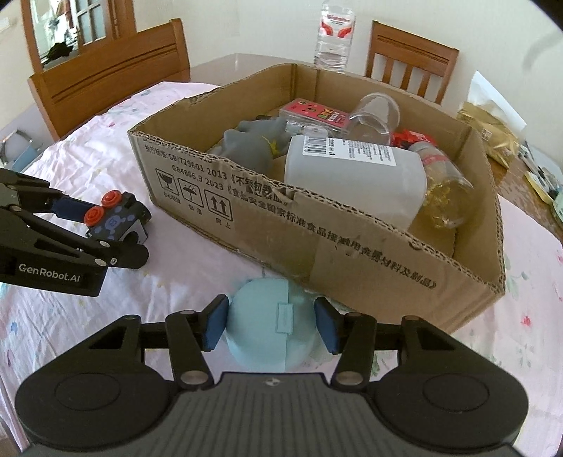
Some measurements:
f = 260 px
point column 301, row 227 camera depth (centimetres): 13.0
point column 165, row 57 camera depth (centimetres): 47.4
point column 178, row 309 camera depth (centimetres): 16.0
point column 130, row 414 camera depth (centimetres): 3.9
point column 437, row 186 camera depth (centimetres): 15.7
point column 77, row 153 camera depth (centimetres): 27.6
